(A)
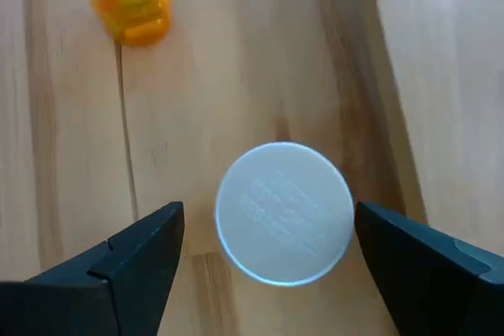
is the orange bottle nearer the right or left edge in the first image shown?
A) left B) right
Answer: A
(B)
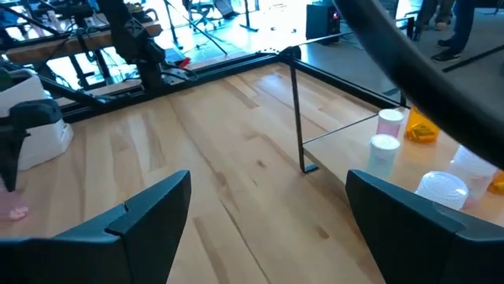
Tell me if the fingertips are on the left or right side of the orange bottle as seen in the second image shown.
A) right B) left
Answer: B
